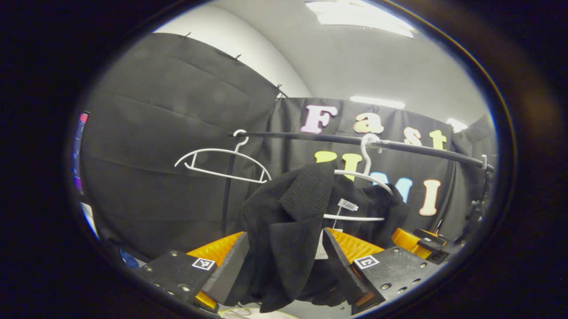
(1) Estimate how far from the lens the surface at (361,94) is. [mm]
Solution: 2445
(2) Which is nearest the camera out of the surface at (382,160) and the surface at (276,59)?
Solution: surface at (382,160)
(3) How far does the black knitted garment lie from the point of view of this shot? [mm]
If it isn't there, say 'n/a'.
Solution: 171
